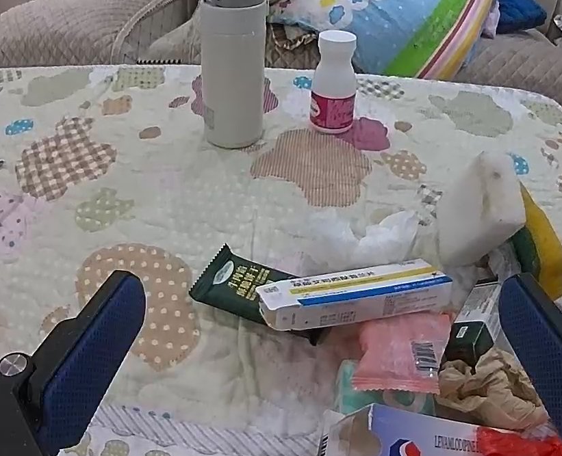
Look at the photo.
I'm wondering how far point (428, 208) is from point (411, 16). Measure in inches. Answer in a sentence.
The estimated distance from point (428, 208) to point (411, 16) is 30.5 in.
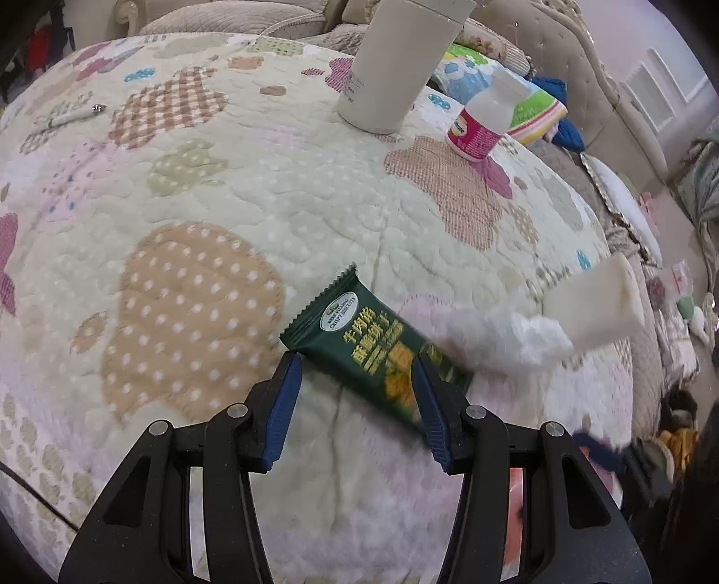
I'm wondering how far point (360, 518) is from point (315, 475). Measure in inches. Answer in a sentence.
The estimated distance from point (360, 518) to point (315, 475) is 1.3 in.
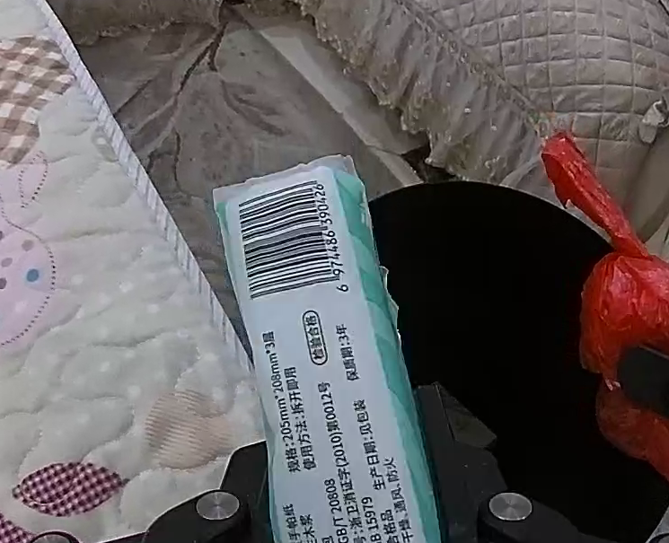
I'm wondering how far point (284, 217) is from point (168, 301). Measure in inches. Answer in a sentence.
The estimated distance from point (284, 217) to point (168, 301) is 4.6 in.
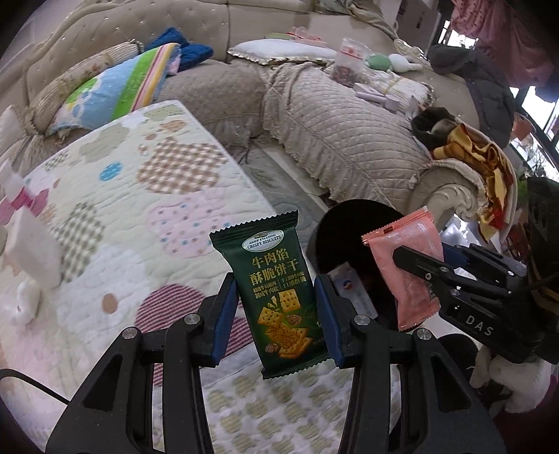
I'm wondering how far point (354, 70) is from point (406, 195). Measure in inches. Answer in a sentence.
The estimated distance from point (354, 70) to point (406, 195) is 29.2 in.
